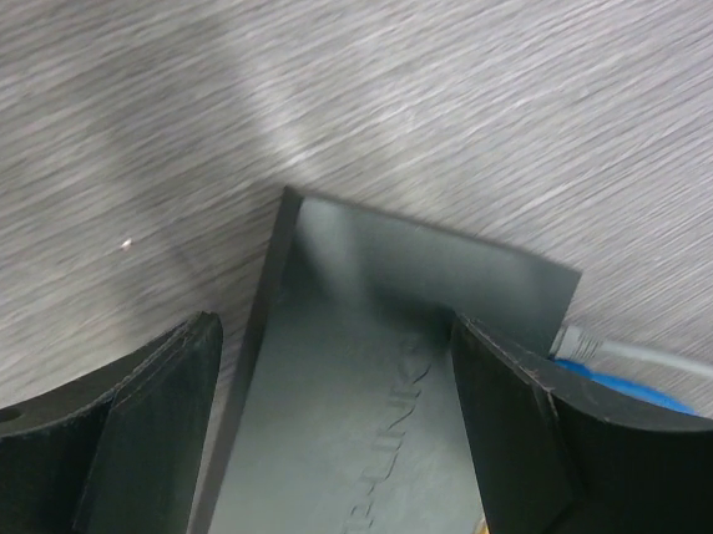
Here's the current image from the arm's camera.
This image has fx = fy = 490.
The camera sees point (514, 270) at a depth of 0.154 m.
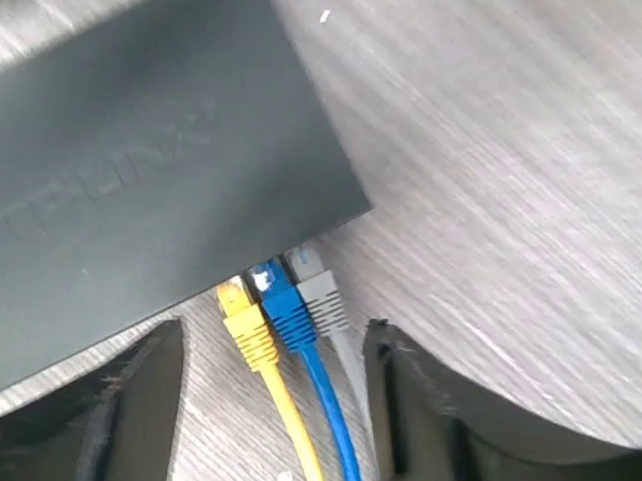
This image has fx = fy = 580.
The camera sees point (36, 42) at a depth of 0.217 m.
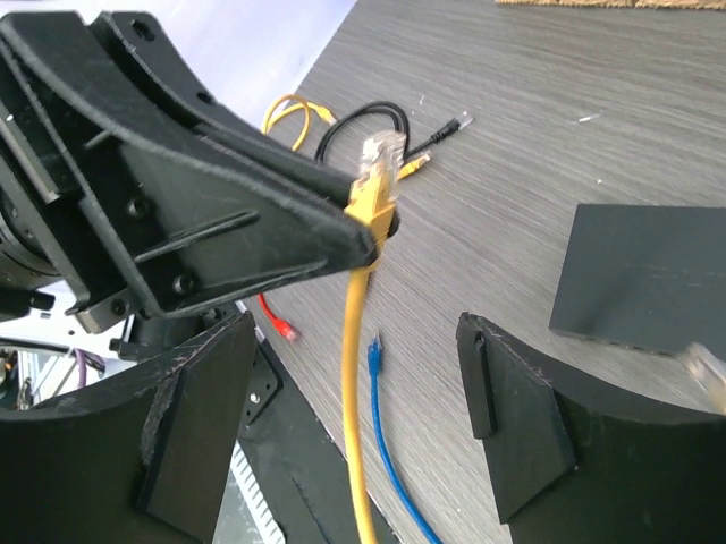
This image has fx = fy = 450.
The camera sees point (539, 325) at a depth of 0.349 m.
